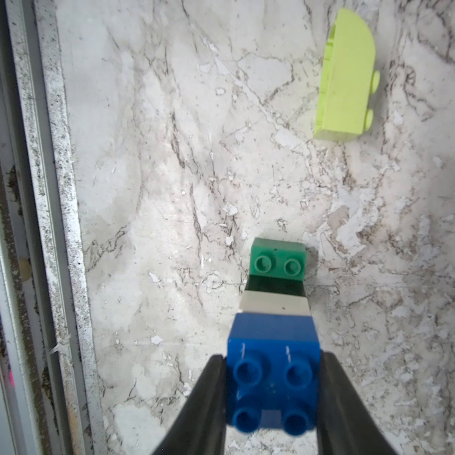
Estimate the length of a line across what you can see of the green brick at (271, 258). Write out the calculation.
Real span ≈ 3.0 cm
Edges: (250, 256), (305, 262)
Apparent span = √((305 - 250)² + (262 - 256)²) = 55 px
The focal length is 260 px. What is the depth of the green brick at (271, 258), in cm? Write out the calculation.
Depth = focal length · real span / apparent span = 260 · 3.0 / 55 = 14.2 cm
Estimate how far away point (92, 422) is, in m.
0.216
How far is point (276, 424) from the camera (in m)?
0.074
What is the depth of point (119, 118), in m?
0.154
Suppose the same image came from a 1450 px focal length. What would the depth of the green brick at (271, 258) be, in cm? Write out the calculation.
Depth = focal length · real span / apparent span = 1450 · 3.0 / 55 = 79.1 cm
